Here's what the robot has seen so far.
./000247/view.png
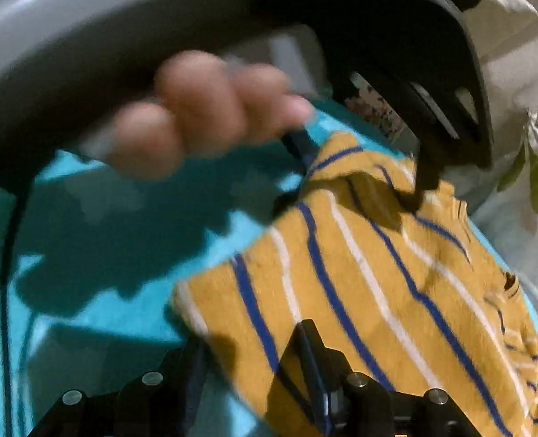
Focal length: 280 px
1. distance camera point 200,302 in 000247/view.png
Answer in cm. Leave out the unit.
10.6
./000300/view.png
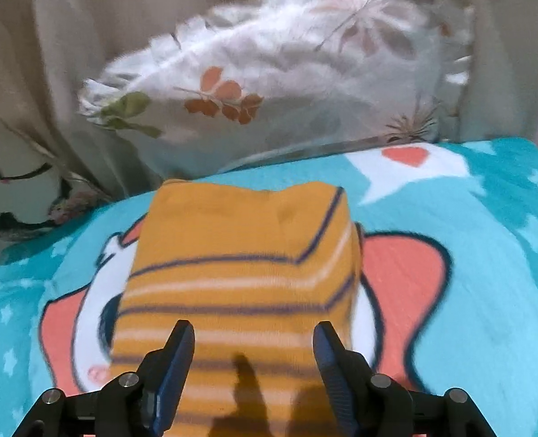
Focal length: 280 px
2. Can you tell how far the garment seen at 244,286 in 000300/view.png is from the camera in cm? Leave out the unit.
19.0
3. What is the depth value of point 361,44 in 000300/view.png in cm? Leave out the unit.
23.0
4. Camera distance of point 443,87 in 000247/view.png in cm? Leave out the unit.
8.2
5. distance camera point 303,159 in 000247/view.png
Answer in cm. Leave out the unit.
19.2
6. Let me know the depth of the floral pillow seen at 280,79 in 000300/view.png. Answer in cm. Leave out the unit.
26.1
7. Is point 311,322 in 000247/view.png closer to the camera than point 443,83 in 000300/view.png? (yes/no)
yes
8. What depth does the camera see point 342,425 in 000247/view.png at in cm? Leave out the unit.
5.8
